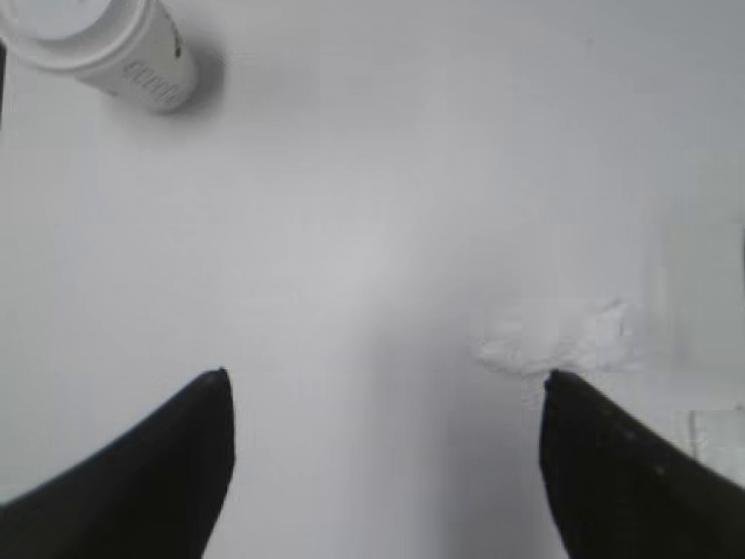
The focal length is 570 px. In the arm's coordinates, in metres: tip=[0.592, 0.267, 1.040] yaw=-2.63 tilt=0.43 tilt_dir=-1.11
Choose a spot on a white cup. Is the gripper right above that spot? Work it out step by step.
White cup: at (115, 47)
Where the gripper would land: (371, 338)
Offset right in the image ~ -0.132 m
Offset up in the image ~ 0.152 m
Image right, in the arm's axes = (cos(yaw), sin(yaw)) = (cos(-2.63), sin(-2.63)) = (-0.872, -0.490)
Image up, in the arm's axes = (-sin(yaw), cos(yaw)) = (0.490, -0.872)
Move = offset right * image right + offset up * image up = -0.132 * (-0.872, -0.490) + 0.152 * (0.490, -0.872) = (0.190, -0.068) m
Goal = tip + move = (0.592, 0.267) + (0.190, -0.068) = (0.782, 0.199) m
Length of the move = sqrt(0.190**2 + (-0.068)**2) = 0.202 m
Lined up (within 0.02 m)? 0.202 >= 0.02, so no
